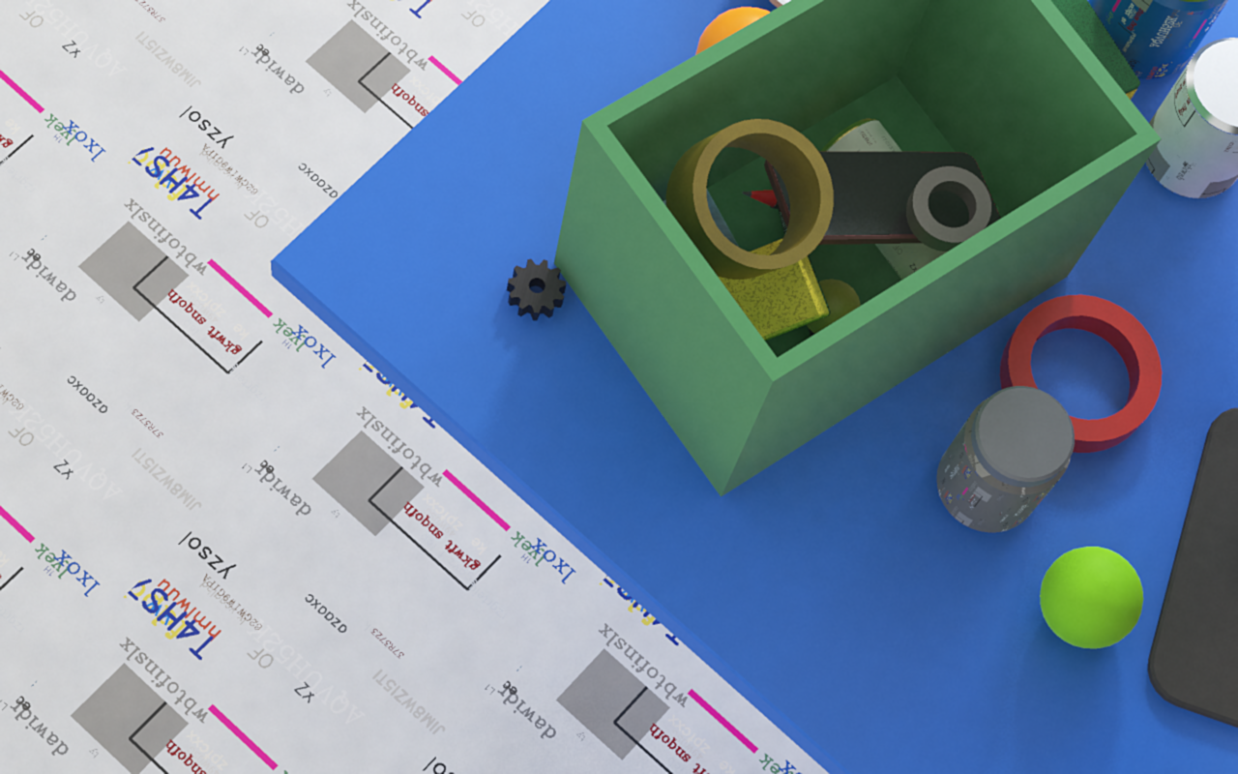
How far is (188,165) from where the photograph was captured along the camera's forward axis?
244.0 cm

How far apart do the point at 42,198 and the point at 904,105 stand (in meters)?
0.95

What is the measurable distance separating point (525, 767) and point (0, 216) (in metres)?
0.72

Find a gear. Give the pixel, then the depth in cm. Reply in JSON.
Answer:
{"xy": [540, 280], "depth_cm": 173.5}

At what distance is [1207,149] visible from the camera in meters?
1.75

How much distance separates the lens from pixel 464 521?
7.691ft

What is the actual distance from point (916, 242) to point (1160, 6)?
0.26 meters

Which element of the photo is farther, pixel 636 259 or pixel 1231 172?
pixel 1231 172

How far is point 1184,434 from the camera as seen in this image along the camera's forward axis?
1.76 meters

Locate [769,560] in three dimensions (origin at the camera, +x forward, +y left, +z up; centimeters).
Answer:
(169.5, -10.0, -11.5)

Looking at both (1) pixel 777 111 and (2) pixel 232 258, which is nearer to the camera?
(1) pixel 777 111

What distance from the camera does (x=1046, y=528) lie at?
172.3cm

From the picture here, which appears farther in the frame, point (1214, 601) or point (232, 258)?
point (232, 258)

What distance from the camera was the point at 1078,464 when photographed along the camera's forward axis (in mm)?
1741

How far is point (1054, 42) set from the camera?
5.290ft

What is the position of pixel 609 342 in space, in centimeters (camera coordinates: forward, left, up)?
(173.8, 0.6, 3.1)

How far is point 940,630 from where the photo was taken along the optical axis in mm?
1690

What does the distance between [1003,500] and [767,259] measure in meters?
0.23
